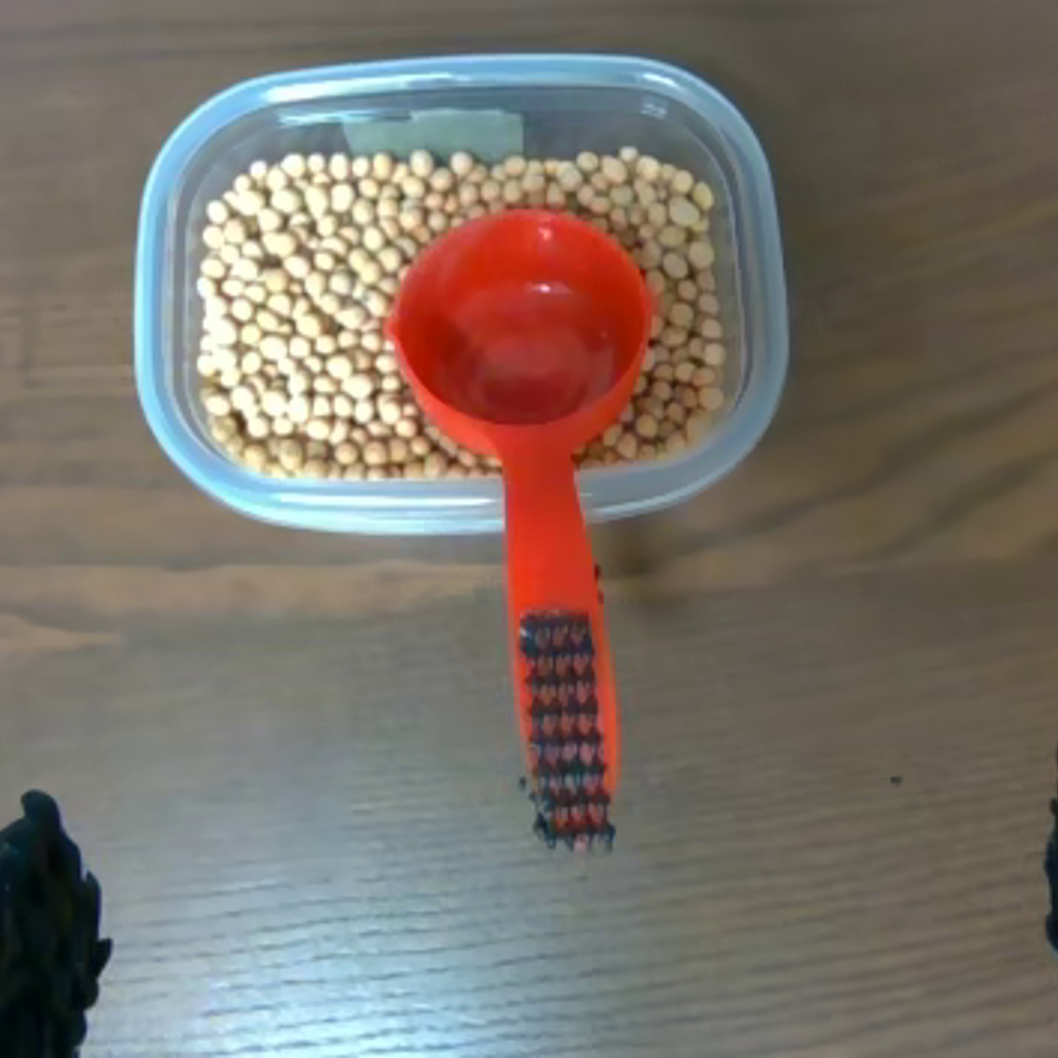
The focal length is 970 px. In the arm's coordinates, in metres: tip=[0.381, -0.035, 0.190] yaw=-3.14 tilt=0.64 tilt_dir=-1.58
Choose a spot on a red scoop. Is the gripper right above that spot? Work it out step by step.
Red scoop: pixel (530, 360)
Where the gripper would land: (530, 792)
Error right in the image: about -0.002 m
Error up in the image: about 0.112 m
Image right, in the arm's axes = (cos(yaw), sin(yaw)) = (cos(-3.14), sin(-3.14)) = (-1.000, -0.002)
Image up, in the arm's axes = (-sin(yaw), cos(yaw)) = (0.002, -1.000)
Move = error right * image right + error up * image up = -0.002 * (-1.000, -0.002) + 0.112 * (0.002, -1.000) = (0.002, -0.112) m
Target = tip + move = (0.381, -0.035) + (0.002, -0.112) = (0.383, -0.147) m
Length of the move = sqrt(0.002^2 + (-0.112)^2) = 0.112 m
Lined up (within 0.02 m)? 0.112 >= 0.02, so no
